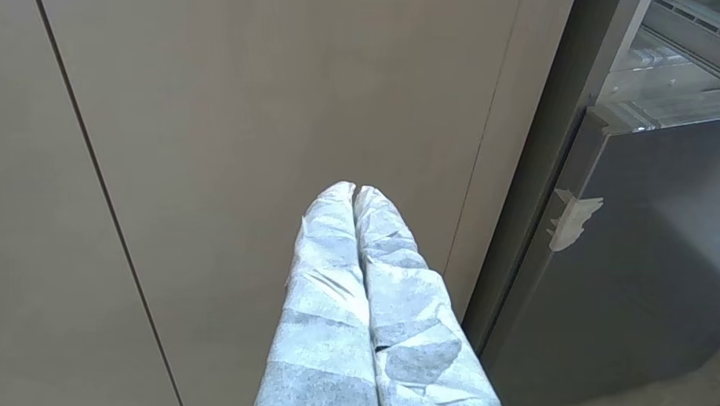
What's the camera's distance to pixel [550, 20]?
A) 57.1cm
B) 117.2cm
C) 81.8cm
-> A
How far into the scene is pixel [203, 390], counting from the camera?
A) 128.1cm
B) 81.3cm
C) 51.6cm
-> B
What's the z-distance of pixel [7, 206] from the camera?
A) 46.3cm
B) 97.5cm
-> A
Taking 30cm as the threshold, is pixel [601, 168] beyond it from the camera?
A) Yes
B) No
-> A
